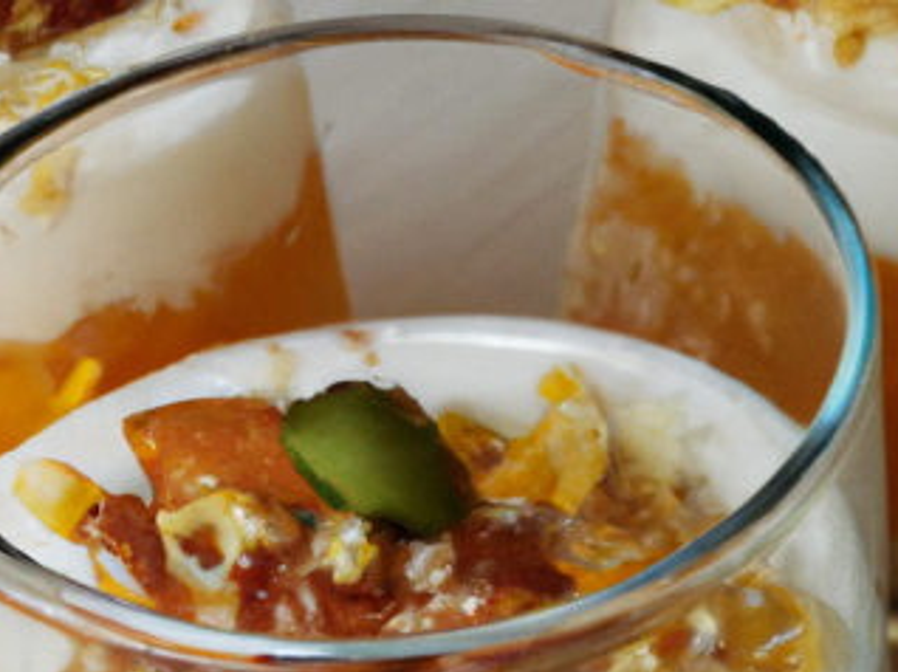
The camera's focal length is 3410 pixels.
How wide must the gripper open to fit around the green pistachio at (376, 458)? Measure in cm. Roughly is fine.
~1 cm

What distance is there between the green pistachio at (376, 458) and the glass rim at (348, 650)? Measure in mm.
~44 mm

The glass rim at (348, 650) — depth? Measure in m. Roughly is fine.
~0.19 m

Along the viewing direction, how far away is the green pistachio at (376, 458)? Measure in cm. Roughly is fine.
~23 cm

